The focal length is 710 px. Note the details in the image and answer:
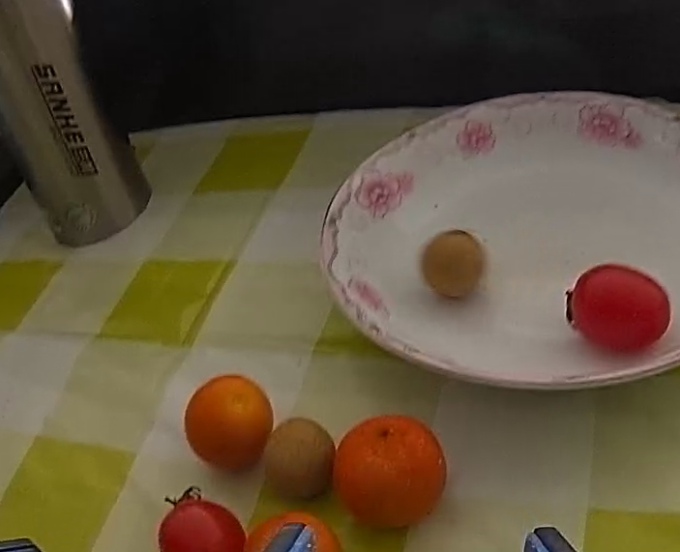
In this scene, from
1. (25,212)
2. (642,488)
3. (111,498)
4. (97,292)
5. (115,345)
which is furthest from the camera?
(25,212)

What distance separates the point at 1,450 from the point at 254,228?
16.4cm

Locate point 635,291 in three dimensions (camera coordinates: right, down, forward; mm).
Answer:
(99, 4, 228)

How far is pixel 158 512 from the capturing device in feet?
0.808

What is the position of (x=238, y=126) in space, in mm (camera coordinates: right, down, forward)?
(-65, -96, 453)

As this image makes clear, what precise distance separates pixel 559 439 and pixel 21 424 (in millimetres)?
226

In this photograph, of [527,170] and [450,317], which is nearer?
[450,317]

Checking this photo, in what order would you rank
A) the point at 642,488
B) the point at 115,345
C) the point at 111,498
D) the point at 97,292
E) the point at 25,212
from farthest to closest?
the point at 25,212 > the point at 97,292 > the point at 115,345 > the point at 111,498 > the point at 642,488

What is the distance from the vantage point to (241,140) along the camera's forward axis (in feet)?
1.434

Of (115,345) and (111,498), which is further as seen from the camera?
(115,345)

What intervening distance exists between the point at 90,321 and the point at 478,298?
0.186 metres

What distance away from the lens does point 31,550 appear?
0.650ft

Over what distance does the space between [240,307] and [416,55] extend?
17.9cm

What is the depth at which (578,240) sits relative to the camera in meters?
0.293

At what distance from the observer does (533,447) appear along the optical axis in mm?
232

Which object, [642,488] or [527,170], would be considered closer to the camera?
[642,488]

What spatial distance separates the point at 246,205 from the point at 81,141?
96 mm

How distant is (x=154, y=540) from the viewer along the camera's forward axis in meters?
0.238

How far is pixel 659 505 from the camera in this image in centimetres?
20.2

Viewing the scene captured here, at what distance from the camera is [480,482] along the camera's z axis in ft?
0.744

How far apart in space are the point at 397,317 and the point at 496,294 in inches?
1.68

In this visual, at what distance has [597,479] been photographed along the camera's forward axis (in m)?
0.215

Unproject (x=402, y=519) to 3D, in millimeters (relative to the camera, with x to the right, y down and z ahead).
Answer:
(19, 75, 213)
